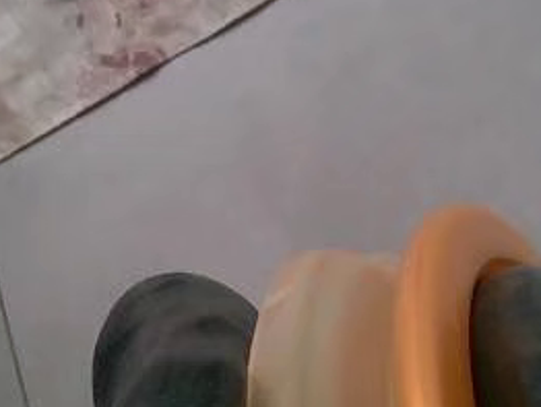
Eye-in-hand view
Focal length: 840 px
What distance is the spot at (387,213) from the camera at? (in mm) Answer: 655 millimeters
What distance is the spot at (537,114) from the camera at? (in mm) Answer: 660 millimeters
What distance is the spot at (160,207) from the camera at? (in mm) Answer: 659 millimeters
What distance is the spot at (478,189) from the camera at? (in mm) Answer: 656 millimeters
What distance is the spot at (168,224) from the camera at? (in mm) Answer: 658 millimeters
What distance is the spot at (211,143) from the camera at? (in mm) Answer: 660 millimeters
So how far away from us is the spot at (238,377) in this picture? (in mm) Answer: 74 millimeters
Give the 3D distance separating the spot at (211,143) and the spot at (168,224). (in mm) Answer: 71 millimeters
